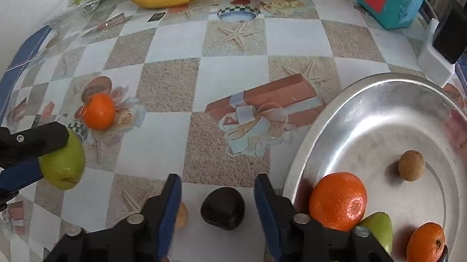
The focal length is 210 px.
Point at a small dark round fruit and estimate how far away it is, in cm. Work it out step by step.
Pixel: (223, 207)
Edges: (204, 199), (244, 215)
Size in the image = sqrt((244 - 204)^2 + (215 - 199)^2) = 43 px
True size ≈ 2.7 cm
Distance from the camera = focal length * true size / size in the image = 210 * 2.7 / 43 = 13.2 cm
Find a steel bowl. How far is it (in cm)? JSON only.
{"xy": [383, 116], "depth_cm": 13.5}
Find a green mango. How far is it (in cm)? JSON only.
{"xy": [63, 166], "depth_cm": 11.0}
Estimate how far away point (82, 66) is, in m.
0.25
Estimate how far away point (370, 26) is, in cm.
18.6
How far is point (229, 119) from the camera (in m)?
0.17
